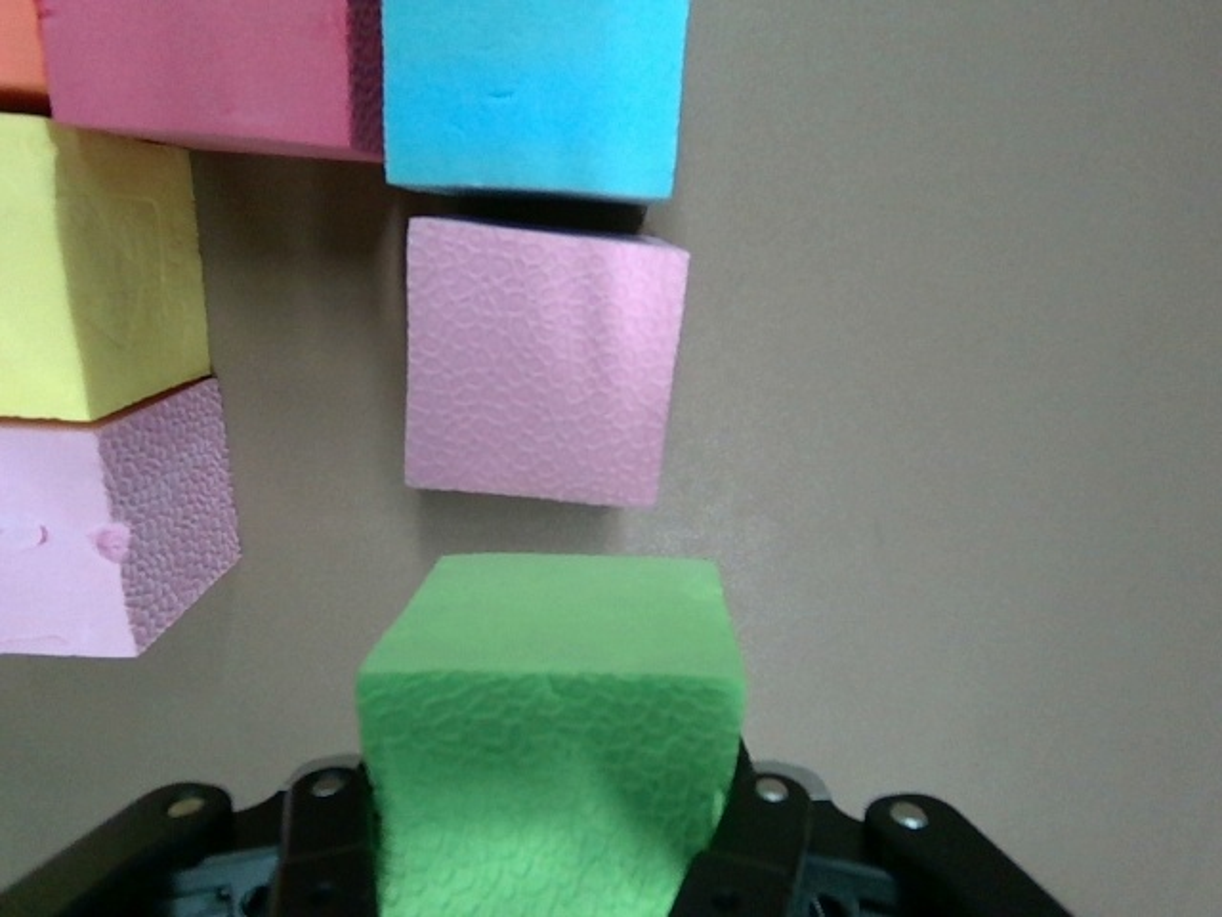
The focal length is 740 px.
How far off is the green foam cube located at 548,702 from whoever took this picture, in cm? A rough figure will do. Around 11cm
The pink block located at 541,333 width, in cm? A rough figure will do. Around 6cm
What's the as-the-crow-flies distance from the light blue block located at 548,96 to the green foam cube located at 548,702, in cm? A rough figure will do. Around 12cm
